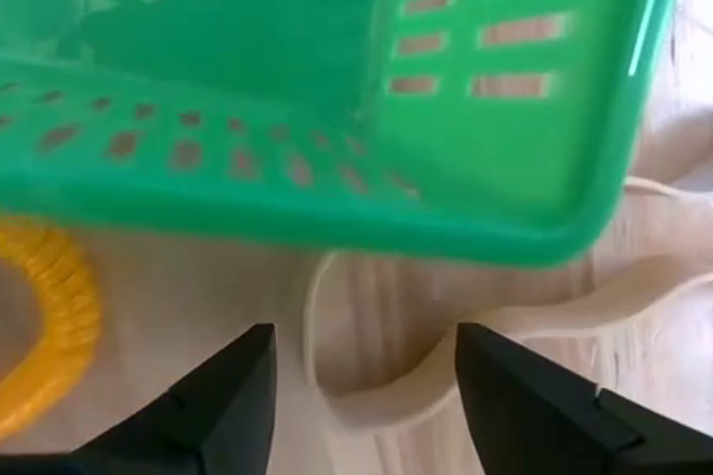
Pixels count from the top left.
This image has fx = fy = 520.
Q: Distance and direction, both horizontal and vertical, from the gripper's aim to the green basket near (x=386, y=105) in mm?
A: Right: 1 mm / up: 46 mm
Q: Camera-to-green basket range in mm?
A: About 101 mm
